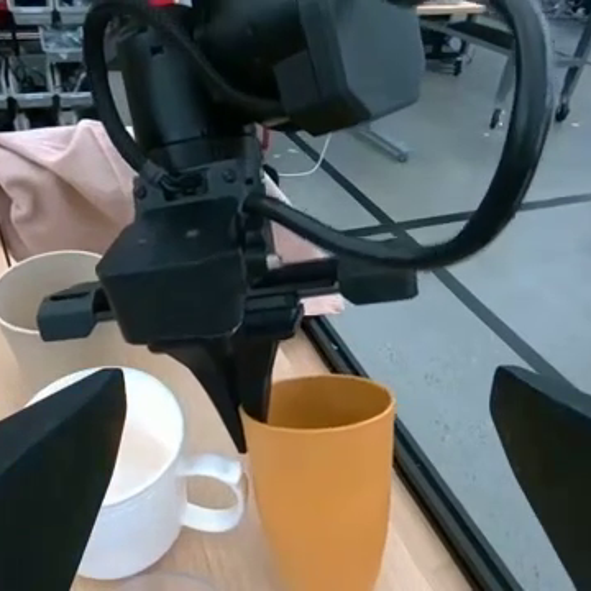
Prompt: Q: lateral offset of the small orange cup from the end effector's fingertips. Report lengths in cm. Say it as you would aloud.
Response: Two centimetres to the right

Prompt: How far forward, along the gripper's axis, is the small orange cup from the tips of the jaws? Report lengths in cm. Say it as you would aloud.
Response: Ten centimetres

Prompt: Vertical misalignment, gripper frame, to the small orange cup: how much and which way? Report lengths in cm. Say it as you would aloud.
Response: Ten centimetres down

